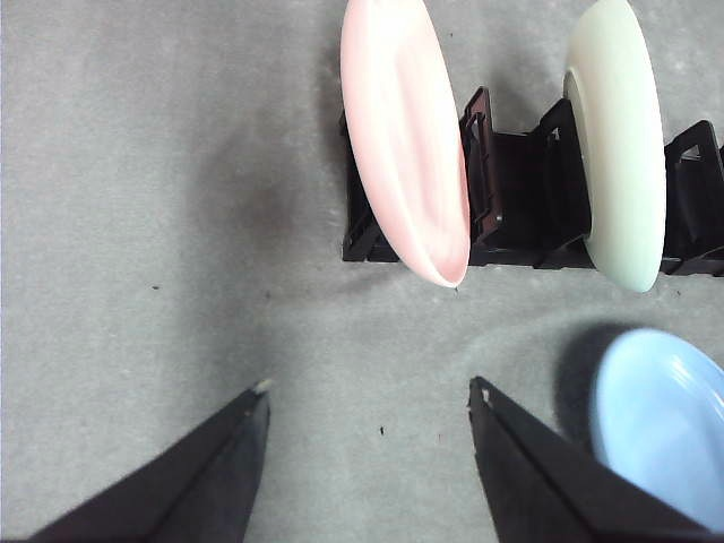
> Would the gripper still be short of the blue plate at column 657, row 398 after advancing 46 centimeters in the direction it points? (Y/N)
N
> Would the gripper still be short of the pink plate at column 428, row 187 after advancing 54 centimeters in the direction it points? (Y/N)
N
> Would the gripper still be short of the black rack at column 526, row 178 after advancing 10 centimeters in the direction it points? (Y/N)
Y
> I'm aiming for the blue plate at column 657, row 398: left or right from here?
right
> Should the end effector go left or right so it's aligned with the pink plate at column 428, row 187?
right
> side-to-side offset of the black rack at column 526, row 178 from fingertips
right 13.1 centimeters
